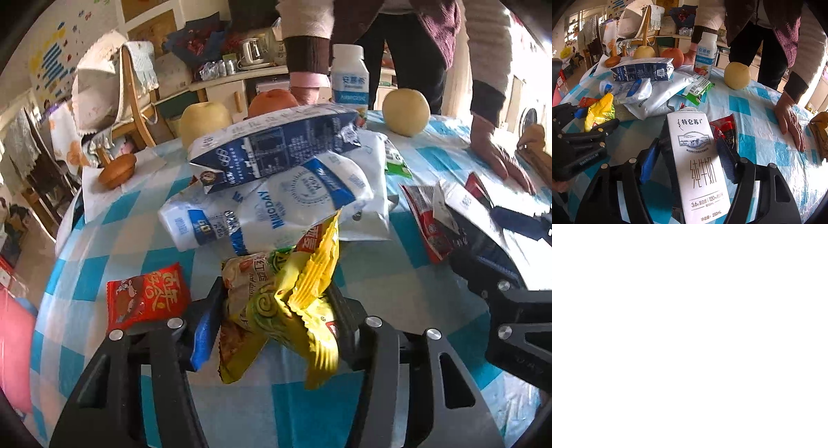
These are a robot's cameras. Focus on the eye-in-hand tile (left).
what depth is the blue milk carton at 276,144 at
14 cm
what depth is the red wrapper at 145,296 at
12 cm
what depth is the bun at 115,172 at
26 cm
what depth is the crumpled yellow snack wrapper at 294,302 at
8 cm
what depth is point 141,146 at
145 cm
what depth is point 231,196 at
16 cm
